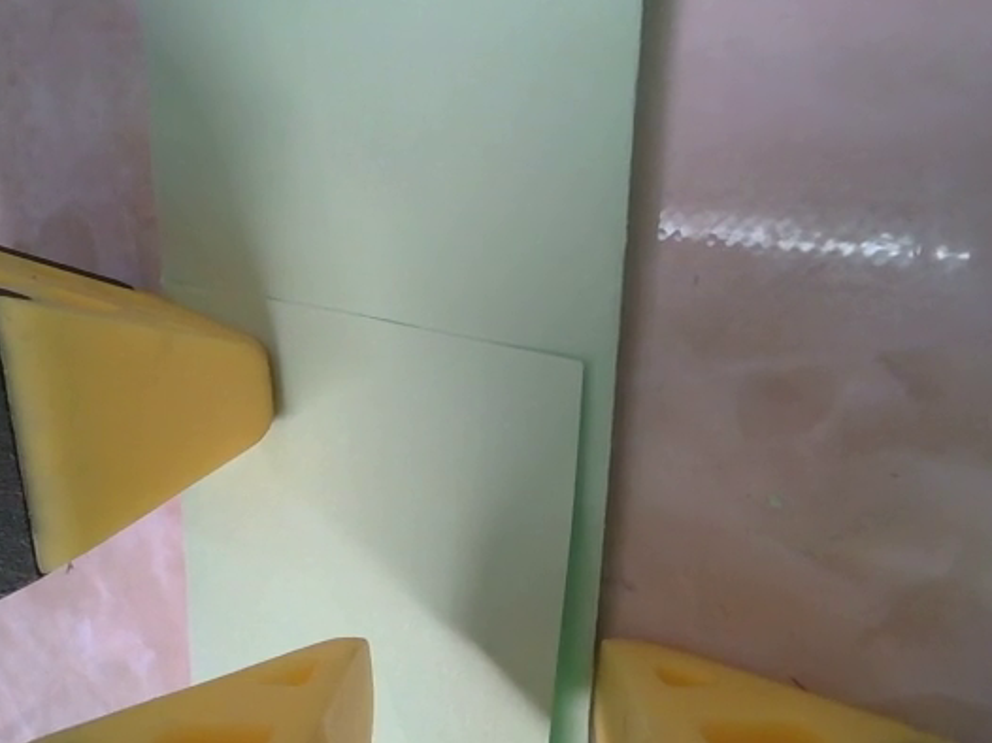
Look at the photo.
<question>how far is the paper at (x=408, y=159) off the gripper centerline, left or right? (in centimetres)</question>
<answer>1 centimeter left</answer>
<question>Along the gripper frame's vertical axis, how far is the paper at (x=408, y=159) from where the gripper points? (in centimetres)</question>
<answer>up by 6 centimeters</answer>
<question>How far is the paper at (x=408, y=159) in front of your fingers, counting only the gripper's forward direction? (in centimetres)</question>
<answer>~3 centimeters</answer>
